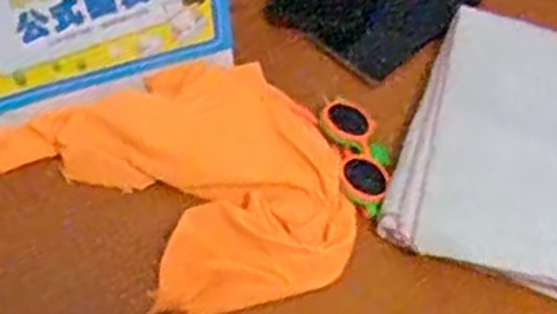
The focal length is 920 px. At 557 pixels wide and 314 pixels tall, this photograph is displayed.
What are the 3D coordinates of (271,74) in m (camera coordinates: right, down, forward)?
(-0.005, -0.069, 0.785)

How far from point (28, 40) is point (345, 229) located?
26.6cm

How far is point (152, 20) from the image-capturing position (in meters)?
0.71

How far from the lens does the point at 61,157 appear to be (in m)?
0.70

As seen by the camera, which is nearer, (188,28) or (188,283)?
(188,283)

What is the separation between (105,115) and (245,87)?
10.8 cm

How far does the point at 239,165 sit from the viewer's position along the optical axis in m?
0.69

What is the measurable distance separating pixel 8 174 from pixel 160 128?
11.9 centimetres

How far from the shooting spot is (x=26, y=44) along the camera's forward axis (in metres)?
0.68

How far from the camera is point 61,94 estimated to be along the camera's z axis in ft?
2.35

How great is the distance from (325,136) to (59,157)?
20.4 centimetres

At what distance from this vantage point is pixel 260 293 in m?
0.64

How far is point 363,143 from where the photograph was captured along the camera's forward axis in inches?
28.13

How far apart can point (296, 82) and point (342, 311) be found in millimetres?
230

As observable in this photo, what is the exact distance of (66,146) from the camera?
0.70 metres

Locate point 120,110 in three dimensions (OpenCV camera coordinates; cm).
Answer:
(-11.9, -3.4, 70.1)

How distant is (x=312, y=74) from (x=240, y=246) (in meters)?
0.20

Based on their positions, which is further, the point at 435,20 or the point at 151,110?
the point at 435,20

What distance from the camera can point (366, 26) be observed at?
80.8 centimetres

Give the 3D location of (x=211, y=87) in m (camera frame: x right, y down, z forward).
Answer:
(-0.050, -0.052, 0.701)
